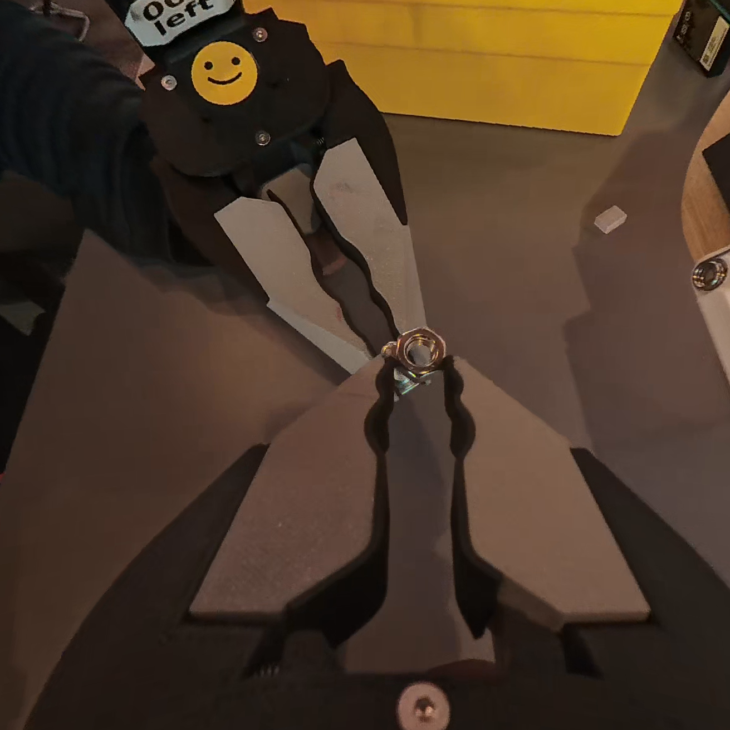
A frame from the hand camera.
the nut near (416, 348) camera distance = 0.154 m
depth of the yellow bin near (465, 30) = 0.274 m
the spot at (478, 358) depth estimate = 0.255 m
the spot at (100, 716) z distance from camera = 0.054 m
the spot at (351, 212) z-depth = 0.187 m
camera depth of the spot at (172, 572) = 0.071 m
the spot at (425, 557) distance to camera = 0.215 m
the spot at (450, 580) observed depth = 0.208 m
